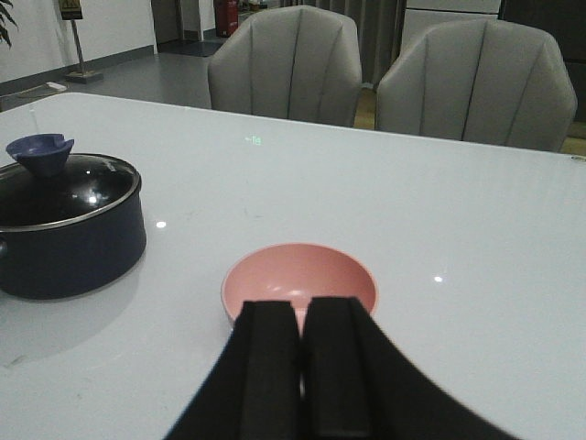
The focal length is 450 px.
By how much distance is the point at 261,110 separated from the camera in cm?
143.7

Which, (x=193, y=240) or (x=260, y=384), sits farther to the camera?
(x=193, y=240)

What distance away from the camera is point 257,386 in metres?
0.08

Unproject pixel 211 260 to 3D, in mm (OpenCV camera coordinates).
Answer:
(-89, 58, 514)

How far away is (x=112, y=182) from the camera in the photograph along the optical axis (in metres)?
0.48

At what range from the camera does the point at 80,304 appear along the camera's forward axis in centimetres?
44.6

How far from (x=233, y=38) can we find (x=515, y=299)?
115.7cm

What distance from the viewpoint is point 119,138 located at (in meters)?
0.84

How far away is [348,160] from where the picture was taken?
0.77 m

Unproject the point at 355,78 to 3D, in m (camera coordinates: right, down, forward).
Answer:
(0.178, -0.357, 1.232)

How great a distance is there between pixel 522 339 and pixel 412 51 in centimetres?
95.0

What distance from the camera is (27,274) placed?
431 millimetres

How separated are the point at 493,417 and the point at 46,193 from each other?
17.43 inches

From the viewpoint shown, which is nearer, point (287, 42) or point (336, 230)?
point (336, 230)

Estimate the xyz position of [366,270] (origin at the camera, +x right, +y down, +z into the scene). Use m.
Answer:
(0.070, 0.056, 0.410)

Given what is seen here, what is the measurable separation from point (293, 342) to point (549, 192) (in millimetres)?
696

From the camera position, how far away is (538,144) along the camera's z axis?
110.4 centimetres

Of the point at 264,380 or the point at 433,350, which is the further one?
the point at 433,350

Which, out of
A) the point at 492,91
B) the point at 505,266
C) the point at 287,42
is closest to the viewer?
the point at 505,266

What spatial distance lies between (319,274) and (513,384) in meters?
0.19

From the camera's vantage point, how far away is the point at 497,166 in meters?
0.76

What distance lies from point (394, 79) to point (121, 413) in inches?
41.41

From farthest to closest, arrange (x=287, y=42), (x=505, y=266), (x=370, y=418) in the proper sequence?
(x=287, y=42) → (x=505, y=266) → (x=370, y=418)
